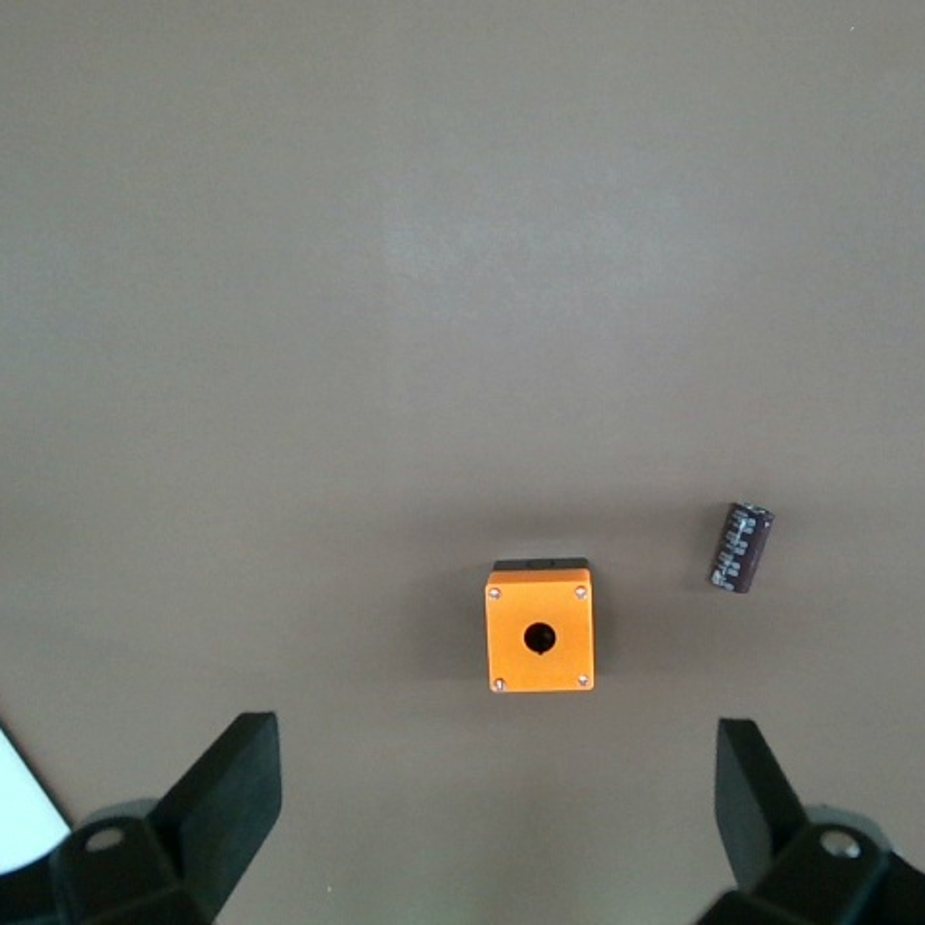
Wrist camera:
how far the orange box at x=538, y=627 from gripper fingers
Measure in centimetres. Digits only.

35.9

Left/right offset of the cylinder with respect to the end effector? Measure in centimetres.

14.9 to the right

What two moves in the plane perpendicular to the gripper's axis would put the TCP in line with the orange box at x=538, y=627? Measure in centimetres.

0.3 to the right and 9.3 down

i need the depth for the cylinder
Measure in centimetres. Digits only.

53.8

